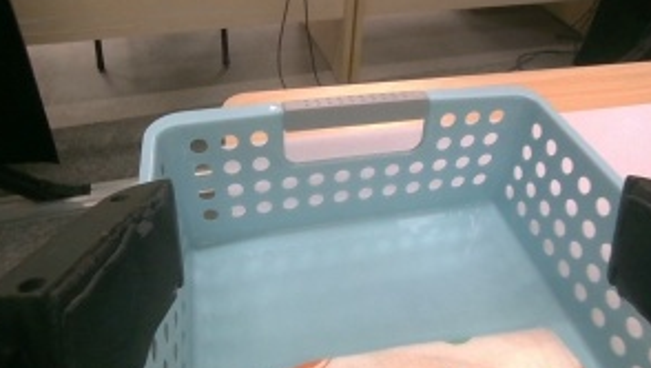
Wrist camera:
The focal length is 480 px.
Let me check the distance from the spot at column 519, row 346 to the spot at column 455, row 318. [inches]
About 1.5 inches.
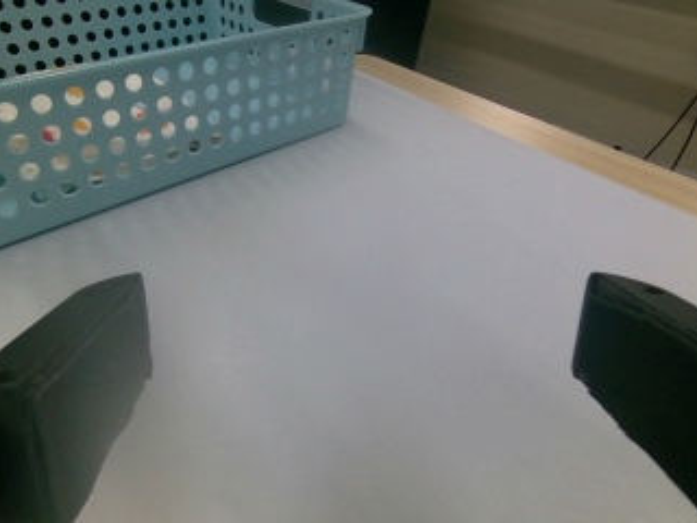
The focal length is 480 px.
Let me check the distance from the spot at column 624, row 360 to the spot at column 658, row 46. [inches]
About 54.6 inches.
